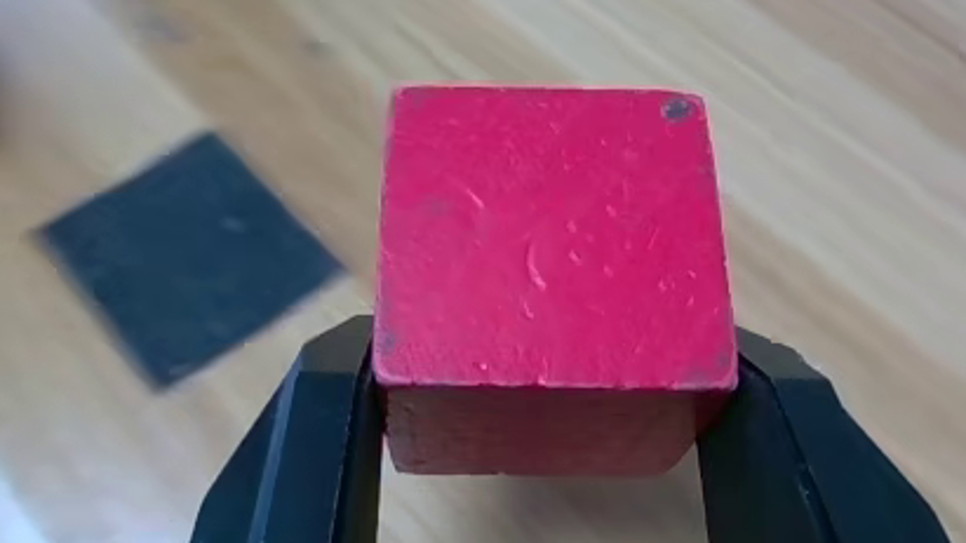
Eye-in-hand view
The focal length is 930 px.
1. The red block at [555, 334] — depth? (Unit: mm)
103 mm
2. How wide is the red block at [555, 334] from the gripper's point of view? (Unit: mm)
40 mm
